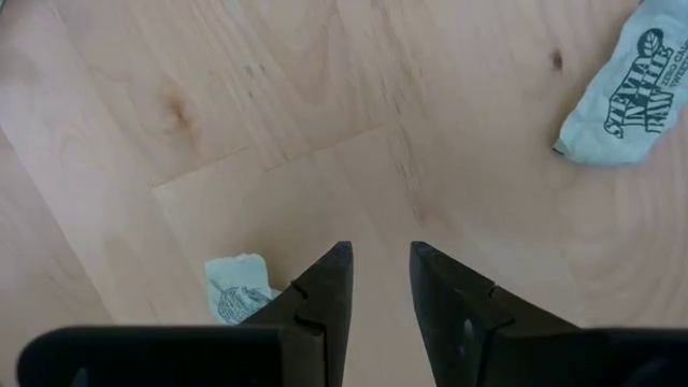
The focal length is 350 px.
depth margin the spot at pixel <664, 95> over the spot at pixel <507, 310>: 6cm.
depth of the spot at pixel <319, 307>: 7cm.
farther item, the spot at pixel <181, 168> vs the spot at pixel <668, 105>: The spot at pixel <181, 168>.
